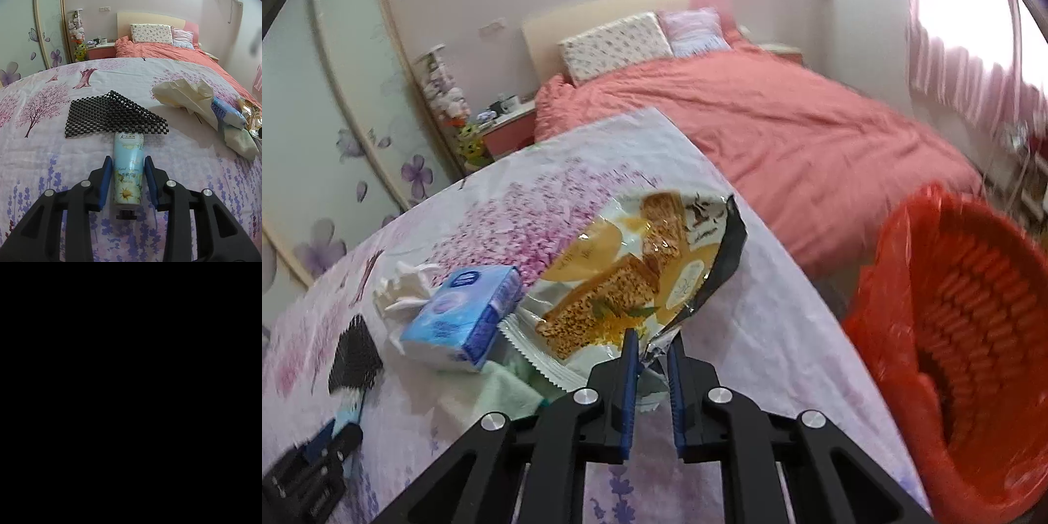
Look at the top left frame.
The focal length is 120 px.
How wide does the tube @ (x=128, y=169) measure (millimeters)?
26 mm
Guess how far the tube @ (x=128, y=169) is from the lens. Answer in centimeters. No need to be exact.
11 cm
